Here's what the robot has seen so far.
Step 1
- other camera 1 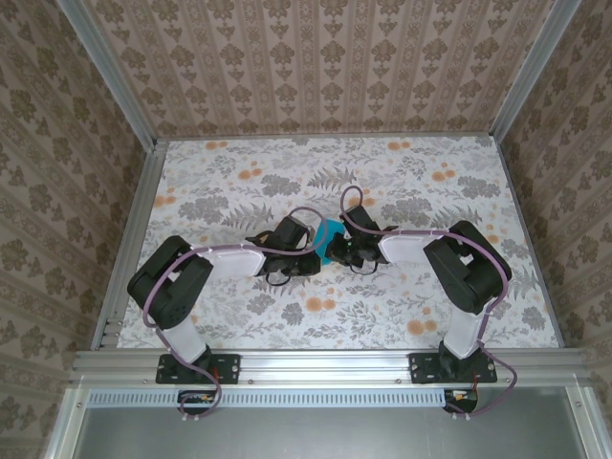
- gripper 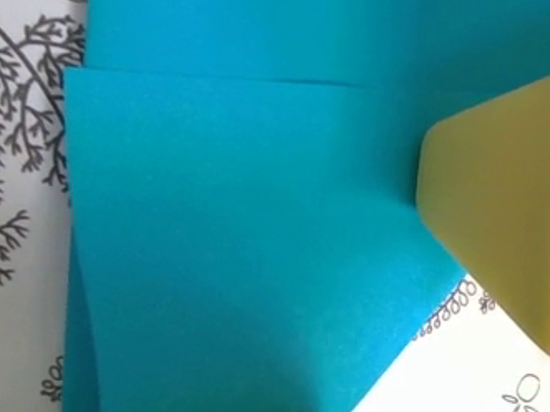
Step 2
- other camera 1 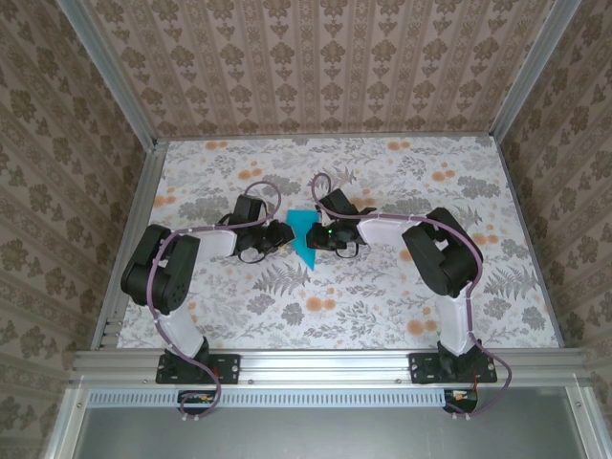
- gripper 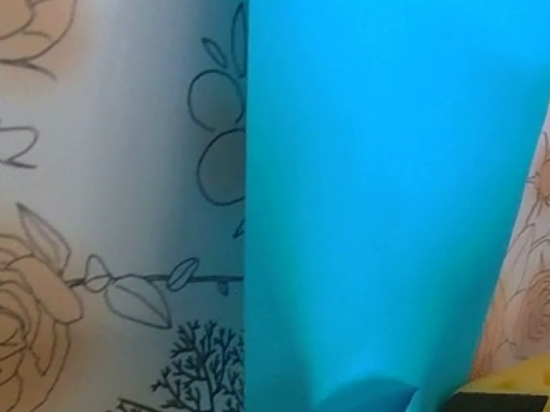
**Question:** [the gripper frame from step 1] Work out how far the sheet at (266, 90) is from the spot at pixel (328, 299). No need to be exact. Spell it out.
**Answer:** three centimetres

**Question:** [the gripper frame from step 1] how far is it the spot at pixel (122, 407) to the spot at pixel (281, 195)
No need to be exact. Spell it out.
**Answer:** four centimetres

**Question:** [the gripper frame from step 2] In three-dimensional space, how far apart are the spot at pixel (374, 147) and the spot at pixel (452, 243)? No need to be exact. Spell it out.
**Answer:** three centimetres

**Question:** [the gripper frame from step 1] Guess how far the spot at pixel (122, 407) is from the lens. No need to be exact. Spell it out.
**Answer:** nine centimetres

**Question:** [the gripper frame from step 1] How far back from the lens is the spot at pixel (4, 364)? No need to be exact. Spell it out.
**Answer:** eight centimetres

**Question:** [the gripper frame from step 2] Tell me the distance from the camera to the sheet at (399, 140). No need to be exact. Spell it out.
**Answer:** eleven centimetres

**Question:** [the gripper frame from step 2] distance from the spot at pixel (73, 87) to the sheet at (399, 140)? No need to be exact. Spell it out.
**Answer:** five centimetres

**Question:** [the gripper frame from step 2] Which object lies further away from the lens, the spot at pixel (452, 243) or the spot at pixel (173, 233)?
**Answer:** the spot at pixel (452, 243)

